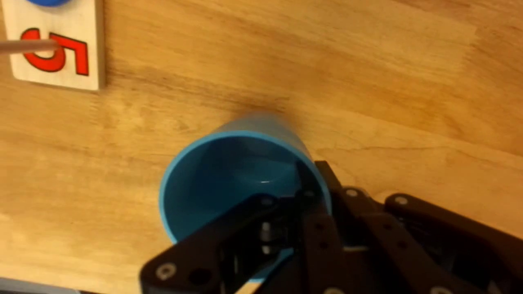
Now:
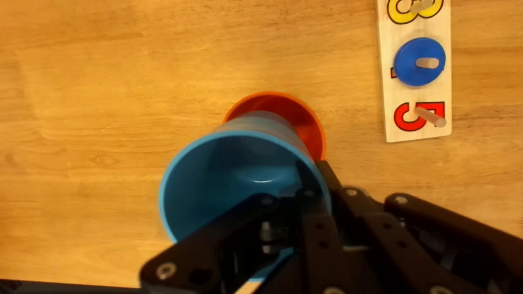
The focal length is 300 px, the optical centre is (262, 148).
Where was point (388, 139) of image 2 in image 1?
[16, 75]
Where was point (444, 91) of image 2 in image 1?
[86, 27]
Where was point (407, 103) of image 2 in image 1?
[37, 30]
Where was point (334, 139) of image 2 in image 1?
out of view
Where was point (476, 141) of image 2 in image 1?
[141, 109]
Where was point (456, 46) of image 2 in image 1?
out of view
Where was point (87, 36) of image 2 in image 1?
out of view
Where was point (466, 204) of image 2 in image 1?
[130, 183]
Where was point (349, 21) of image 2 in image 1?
out of view
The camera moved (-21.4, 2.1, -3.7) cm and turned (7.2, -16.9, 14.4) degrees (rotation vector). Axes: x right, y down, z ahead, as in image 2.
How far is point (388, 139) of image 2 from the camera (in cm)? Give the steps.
Match in image 1: (16, 75)
Lens distortion: small
Corrected for the turn = (16, 75) rotated by (-7.2, 16.9, -14.4) degrees = (135, 165)
Parallax in x = 135 - 388 = -253 px
Pixels from centre = 135 - 262 = -127 px
Depth = (focal length * move right - pixels from centre * move ahead) / parallax = (300 * (-21.4) - (-127) * (-3.7)) / (-253) = (-6420 - 469.9) / (-253) = -6889.9 / (-253) = 27.2 cm
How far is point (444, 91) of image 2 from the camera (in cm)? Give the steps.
Match in image 1: (86, 27)
Lens distortion: small
Corrected for the turn = (86, 27) rotated by (-7.2, 16.9, -14.4) degrees = (177, 110)
Parallax in x = 177 - 444 = -267 px
Pixels from centre = 177 - 262 = -85 px
Depth = (focal length * move right - pixels from centre * move ahead) / parallax = (300 * (-21.4) - (-85) * (-3.7)) / (-267) = (-6420 - 314.5) / (-267) = -6734.5 / (-267) = 25.2 cm
